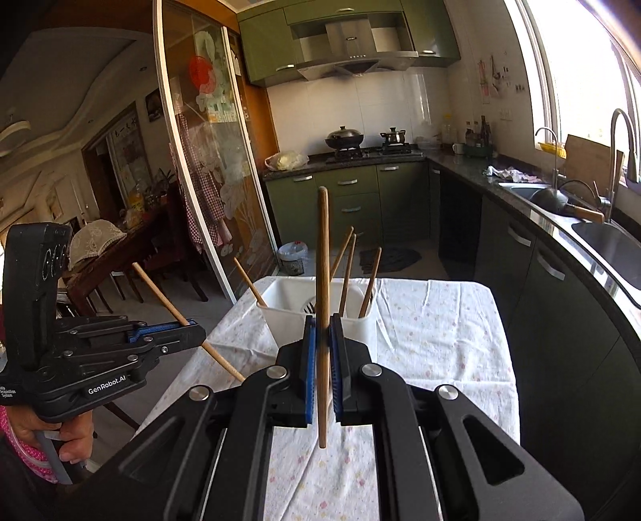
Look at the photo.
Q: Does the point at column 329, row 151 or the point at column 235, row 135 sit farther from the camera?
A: the point at column 329, row 151
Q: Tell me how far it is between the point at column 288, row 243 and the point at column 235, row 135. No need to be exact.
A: about 1.0 metres
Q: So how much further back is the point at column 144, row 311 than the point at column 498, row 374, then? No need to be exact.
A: about 1.6 metres
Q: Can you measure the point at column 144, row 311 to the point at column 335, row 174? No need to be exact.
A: about 2.1 metres
